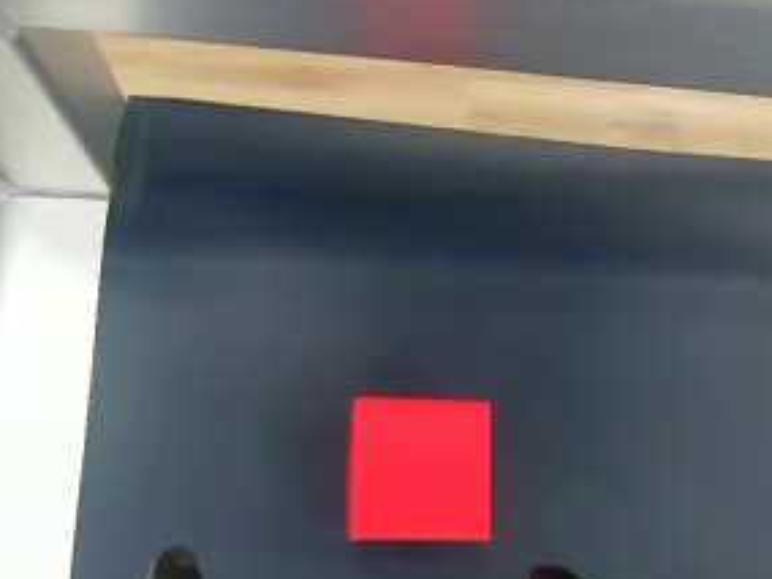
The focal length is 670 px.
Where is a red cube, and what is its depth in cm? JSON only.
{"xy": [417, 452], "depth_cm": 14.3}
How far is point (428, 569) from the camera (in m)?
0.170
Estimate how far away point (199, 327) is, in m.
0.173
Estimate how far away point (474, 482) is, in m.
0.144
